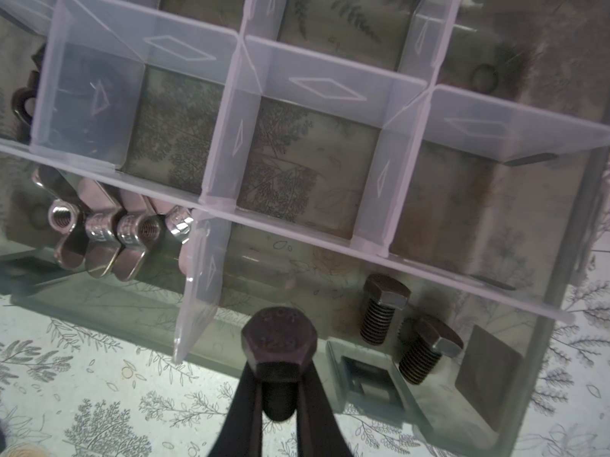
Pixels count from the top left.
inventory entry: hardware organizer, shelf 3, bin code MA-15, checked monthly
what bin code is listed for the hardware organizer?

the bin code listed for the hardware organizer is MA-15.

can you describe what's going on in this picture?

a gripper at the bottom of the view is holding a dark hex-head bolt over a clear plastic organizer box with dividers. some wing nuts and a couple more bolts sit in the box's compartments, while others look empty. the box rests on a light surface printed with leafy branches.

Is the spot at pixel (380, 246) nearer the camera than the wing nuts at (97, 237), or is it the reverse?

the spot at pixel (380, 246)

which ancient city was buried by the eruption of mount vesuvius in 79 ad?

pompeii was buried by the eruption of mount vesuvius in 79 ad.

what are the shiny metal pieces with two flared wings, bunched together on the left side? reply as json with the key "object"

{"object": "wing nuts"}

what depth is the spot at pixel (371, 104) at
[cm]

roughly 12.3 centimeters

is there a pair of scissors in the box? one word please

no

